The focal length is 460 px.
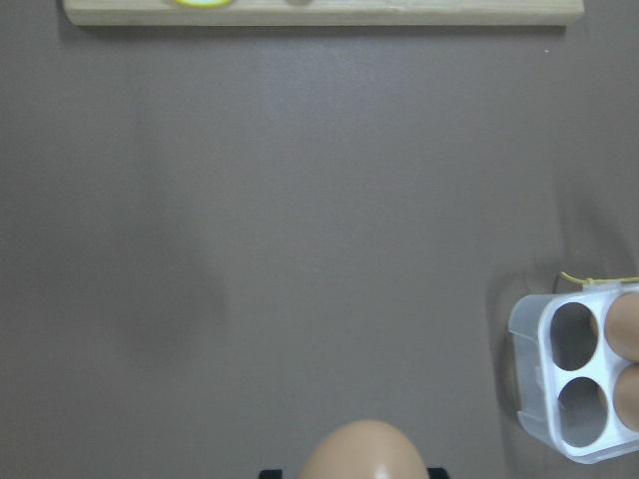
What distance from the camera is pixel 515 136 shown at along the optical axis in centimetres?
32.3

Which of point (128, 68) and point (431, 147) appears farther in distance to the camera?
point (431, 147)

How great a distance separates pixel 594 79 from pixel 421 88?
14.4 cm

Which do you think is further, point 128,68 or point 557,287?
point 557,287

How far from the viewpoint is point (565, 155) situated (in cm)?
33.3

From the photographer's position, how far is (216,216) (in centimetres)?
26.6

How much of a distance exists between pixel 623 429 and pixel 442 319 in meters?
0.126

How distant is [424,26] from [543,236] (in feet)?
0.540

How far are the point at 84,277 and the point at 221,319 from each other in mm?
75

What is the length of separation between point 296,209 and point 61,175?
12.8cm

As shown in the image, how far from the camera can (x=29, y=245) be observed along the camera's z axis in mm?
240

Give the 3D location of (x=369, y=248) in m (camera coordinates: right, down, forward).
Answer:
(0.031, 0.004, 0.289)

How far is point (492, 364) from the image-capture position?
30.6 cm

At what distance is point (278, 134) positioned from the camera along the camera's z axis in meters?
0.279

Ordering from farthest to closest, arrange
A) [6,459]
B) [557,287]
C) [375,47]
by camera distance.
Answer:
[557,287] > [375,47] > [6,459]

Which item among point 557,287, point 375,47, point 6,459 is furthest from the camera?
point 557,287

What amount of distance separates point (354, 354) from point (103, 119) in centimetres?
19.7

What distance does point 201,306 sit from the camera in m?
0.261

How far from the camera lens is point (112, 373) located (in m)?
0.247

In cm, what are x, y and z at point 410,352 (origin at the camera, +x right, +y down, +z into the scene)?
(5.7, 6.9, 29.2)

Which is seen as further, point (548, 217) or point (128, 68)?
point (548, 217)

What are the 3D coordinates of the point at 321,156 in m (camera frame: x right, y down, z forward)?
(0.001, -0.053, 0.285)

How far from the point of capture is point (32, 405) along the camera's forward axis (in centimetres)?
23.6
